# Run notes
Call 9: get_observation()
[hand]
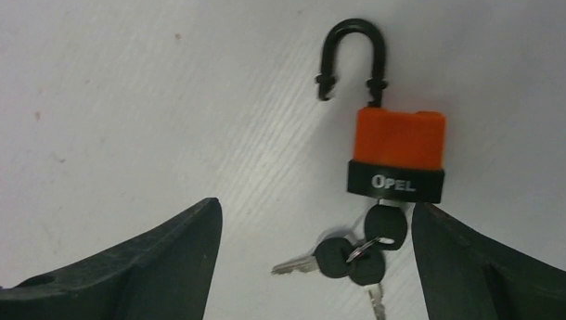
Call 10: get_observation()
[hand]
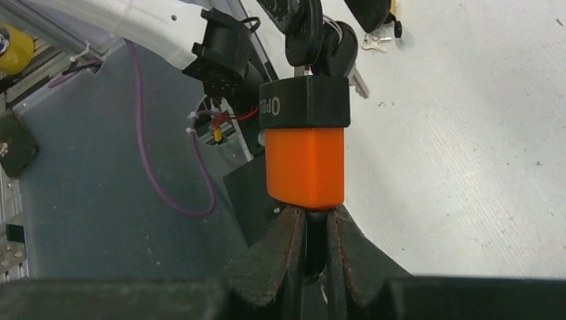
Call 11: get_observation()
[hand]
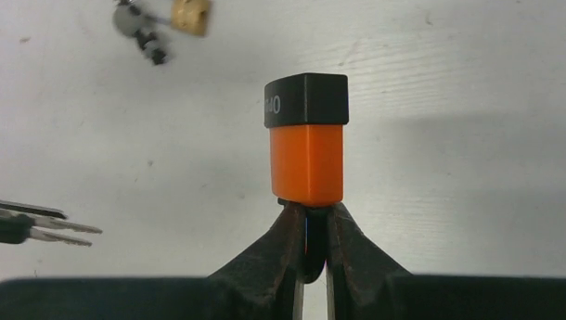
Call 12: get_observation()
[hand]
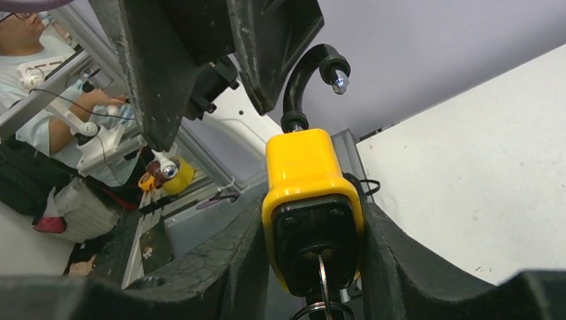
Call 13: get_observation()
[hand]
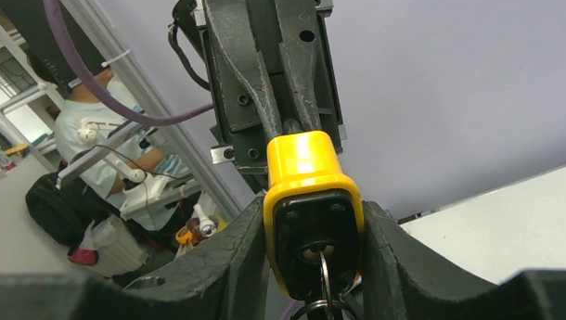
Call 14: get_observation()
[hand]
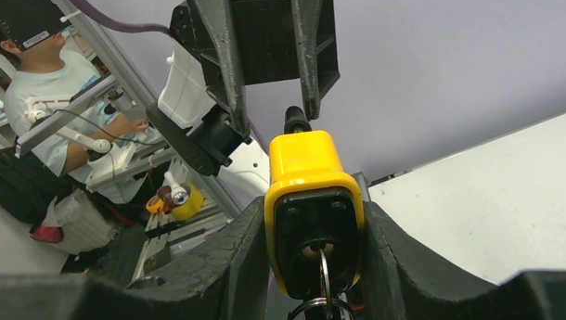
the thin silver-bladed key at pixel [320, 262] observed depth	11.2 cm.
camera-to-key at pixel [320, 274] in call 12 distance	11.9 cm.
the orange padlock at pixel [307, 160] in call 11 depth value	12.7 cm.
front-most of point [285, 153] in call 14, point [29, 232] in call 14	Point [285, 153] in call 14.
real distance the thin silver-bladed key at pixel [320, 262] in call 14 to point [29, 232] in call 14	277.8 cm.
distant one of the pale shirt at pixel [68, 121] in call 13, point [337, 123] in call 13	The pale shirt at pixel [68, 121] in call 13.
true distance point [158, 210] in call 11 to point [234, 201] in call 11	7.8 cm.
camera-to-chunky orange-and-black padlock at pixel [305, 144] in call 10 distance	12.6 cm.
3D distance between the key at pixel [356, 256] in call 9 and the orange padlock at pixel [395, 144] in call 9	6.8 cm.
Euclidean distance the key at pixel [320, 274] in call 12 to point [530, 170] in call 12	59.5 cm.
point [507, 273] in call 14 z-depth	57.3 cm.
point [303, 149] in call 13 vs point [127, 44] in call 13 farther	Point [127, 44] in call 13.
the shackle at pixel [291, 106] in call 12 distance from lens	16.7 cm.
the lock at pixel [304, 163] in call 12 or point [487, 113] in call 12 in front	The lock at pixel [304, 163] in call 12.
